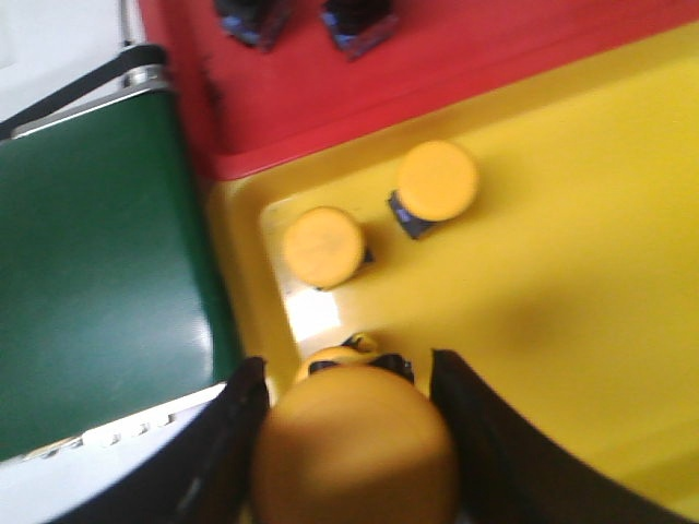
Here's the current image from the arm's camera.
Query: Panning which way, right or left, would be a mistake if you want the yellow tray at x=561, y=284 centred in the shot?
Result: left
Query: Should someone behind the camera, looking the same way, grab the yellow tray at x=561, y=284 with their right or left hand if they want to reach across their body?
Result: left
